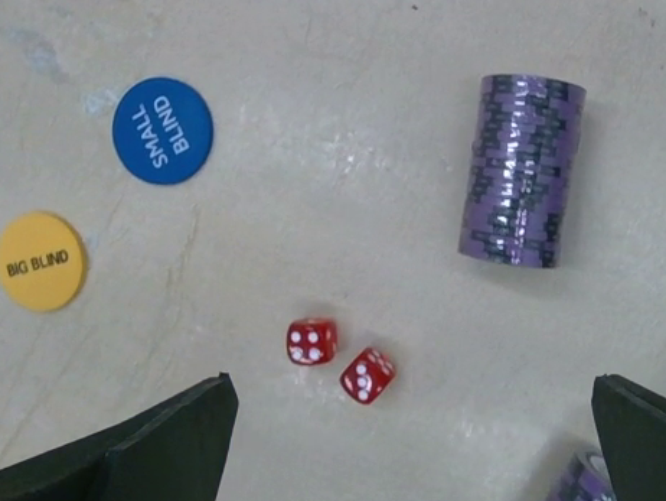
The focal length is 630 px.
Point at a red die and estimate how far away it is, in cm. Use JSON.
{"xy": [368, 374], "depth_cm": 26.1}
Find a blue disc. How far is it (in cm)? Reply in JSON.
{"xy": [163, 120], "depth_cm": 28.3}
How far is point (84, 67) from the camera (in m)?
0.29
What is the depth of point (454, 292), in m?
0.27
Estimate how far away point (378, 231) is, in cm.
27.4
